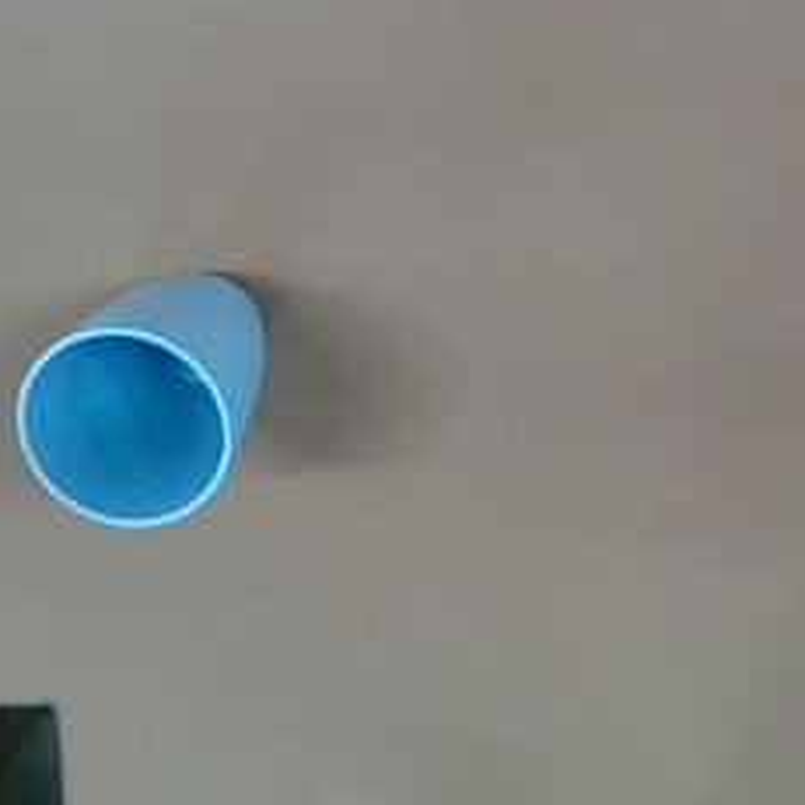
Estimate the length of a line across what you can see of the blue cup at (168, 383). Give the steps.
Physical span ~ 10.9 cm
Opposite edges: (56, 497), (251, 301)
Apparent span = sqrt((251 - 56)**2 + (497 - 301)**2) = 276 px
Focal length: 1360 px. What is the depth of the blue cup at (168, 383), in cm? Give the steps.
Distance = focal length * physical span / apparent span = 1360 * 10.9 / 276 = 53.7 cm
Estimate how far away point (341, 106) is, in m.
0.552
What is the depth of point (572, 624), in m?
0.620
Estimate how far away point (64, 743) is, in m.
0.649
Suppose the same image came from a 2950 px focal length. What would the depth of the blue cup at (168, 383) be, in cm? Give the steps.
Distance = focal length * physical span / apparent span = 2950 * 10.9 / 276 = 116.5 cm
